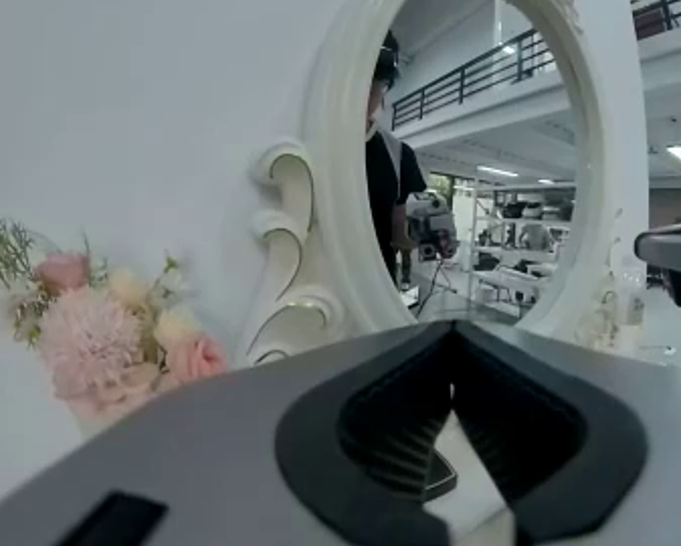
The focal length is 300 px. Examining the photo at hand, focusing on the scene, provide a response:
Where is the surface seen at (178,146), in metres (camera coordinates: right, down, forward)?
(-0.143, -0.096, 0.250)

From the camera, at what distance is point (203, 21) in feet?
0.739

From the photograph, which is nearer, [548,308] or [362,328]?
[362,328]

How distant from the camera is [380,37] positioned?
24.1 centimetres

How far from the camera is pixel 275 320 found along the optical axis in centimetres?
28.8

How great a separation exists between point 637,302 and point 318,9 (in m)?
0.641

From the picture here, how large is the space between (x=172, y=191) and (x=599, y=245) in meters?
0.614

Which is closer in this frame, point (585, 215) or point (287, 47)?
point (287, 47)

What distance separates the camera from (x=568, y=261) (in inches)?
17.57

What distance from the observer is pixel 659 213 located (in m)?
3.744

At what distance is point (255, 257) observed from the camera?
0.282 metres

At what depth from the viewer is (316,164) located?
0.851ft

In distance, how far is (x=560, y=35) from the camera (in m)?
0.325

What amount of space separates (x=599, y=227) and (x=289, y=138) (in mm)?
522

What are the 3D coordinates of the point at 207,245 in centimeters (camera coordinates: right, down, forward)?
(-11.4, -1.9, 27.4)

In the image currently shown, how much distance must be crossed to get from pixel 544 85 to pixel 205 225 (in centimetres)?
369.1

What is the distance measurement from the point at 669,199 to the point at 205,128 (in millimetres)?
7041

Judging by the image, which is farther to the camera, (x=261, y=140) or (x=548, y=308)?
(x=548, y=308)

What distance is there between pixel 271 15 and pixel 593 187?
56.8 cm

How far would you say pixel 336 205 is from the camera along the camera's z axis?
0.272m

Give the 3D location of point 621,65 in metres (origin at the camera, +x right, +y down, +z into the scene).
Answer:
(0.666, -0.478, 0.411)
